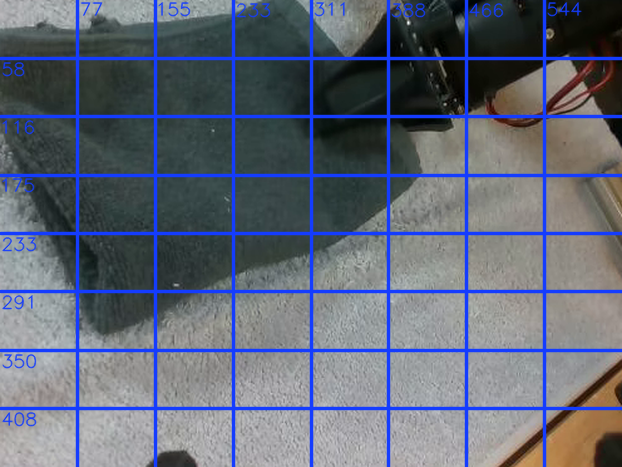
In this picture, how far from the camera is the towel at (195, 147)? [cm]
38.1

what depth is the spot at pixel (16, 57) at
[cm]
34.1

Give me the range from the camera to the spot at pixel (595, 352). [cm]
51.1

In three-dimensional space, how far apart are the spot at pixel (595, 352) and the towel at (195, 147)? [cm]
30.7

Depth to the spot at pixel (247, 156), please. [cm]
39.8

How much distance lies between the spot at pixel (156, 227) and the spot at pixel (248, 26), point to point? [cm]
14.4

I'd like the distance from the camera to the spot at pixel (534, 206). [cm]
53.5

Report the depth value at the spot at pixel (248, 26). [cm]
42.9

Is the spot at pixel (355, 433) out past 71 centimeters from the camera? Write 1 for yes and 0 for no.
0

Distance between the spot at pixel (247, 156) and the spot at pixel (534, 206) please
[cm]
23.7

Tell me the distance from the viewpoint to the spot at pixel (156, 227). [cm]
34.6

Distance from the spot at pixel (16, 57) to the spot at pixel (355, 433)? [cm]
23.5

